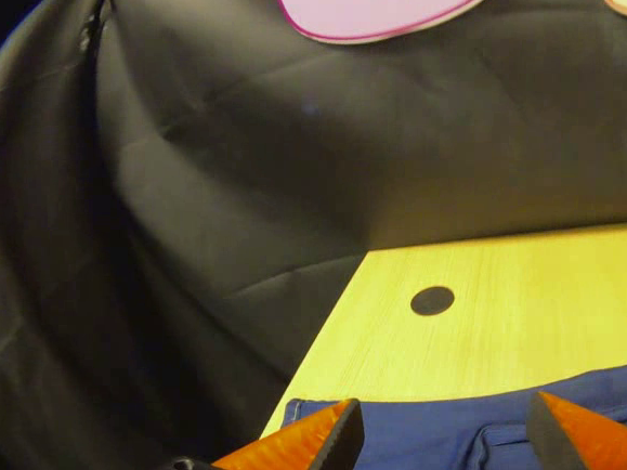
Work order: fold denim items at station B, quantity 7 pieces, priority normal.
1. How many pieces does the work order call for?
The work order calls for 7 pieces.
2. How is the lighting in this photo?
The light is warm and uneven, with the work surface bright and the left side of the photo quite dark.
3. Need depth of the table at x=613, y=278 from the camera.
0.254 m.
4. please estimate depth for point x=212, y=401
0.698 m.
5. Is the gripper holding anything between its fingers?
No, the fingers are spread apart with nothing clamped between them, though they are over or close to the blue fabric.
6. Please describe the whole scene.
A light wood-coloured tabletop with a dark round spot on it stands in front of a draped black sheet. Dark blue fabric with visible stitching lies along the near part of the table, and two orange and black gripper fingers reach in from the bottom. Parts of pale shapes with coloured edges show at the top.
